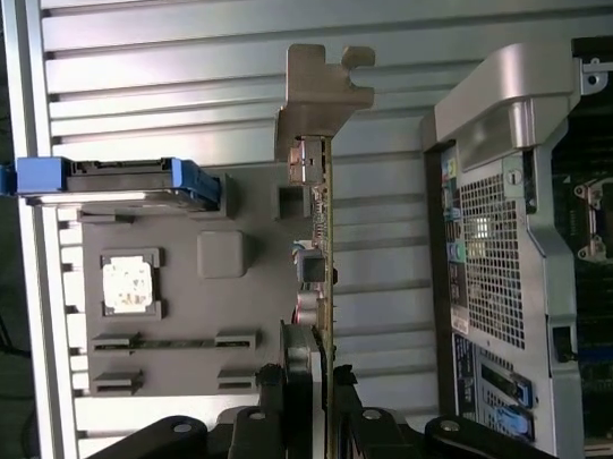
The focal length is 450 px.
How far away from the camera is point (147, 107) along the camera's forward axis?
0.41m

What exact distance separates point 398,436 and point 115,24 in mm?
446

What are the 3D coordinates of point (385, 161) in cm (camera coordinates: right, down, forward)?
(7.3, -6.2, 41.7)

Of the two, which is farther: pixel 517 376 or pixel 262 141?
pixel 262 141

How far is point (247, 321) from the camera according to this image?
15.97 inches

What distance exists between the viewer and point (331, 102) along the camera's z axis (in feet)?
0.40

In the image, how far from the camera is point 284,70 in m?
0.42

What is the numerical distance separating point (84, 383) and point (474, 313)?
35.5cm

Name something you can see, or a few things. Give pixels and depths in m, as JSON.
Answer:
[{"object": "gpu", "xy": [322, 277], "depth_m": 0.150}]

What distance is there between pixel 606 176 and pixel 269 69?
0.32 m

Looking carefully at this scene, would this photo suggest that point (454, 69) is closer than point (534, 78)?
No

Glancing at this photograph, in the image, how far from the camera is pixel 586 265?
1.313 ft

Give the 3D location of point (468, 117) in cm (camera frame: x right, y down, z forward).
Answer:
(10.7, -7.4, 30.3)

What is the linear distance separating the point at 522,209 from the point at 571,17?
26.7cm

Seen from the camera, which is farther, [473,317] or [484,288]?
[473,317]

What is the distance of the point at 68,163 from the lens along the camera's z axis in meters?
0.26

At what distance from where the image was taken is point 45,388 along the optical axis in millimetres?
405

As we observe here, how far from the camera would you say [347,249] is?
41.5 cm
